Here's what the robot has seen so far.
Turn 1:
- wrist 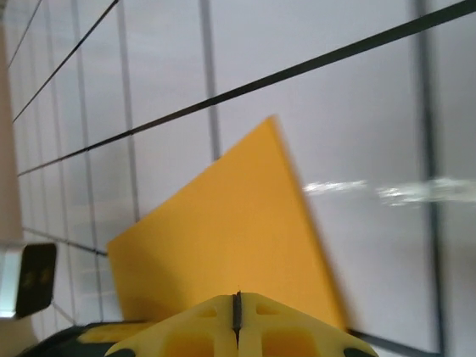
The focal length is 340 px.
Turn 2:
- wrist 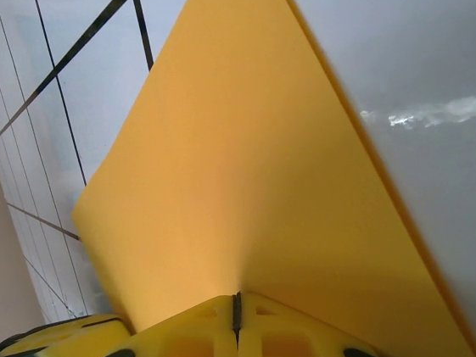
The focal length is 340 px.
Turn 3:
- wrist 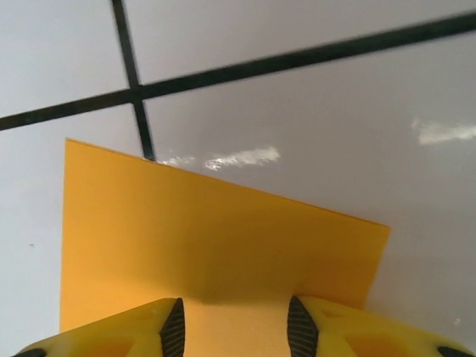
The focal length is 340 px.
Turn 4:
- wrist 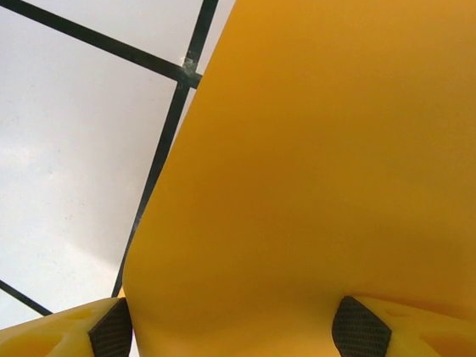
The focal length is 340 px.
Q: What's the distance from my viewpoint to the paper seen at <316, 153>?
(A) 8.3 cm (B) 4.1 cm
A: A
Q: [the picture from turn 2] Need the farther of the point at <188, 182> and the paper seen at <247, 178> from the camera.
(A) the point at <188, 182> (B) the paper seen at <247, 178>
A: A
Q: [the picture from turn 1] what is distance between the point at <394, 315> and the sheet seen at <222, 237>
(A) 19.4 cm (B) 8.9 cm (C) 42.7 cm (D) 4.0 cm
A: B
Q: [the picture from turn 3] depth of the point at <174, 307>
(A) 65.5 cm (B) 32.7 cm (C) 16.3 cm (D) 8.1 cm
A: D
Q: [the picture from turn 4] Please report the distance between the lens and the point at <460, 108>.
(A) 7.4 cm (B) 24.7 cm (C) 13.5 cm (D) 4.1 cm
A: A
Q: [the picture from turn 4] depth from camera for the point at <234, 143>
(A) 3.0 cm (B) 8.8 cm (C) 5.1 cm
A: B
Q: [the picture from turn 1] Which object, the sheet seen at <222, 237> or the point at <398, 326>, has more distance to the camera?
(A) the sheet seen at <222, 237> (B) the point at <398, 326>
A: A
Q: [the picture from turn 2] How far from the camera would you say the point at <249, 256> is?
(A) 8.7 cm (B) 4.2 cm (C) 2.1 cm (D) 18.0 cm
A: A
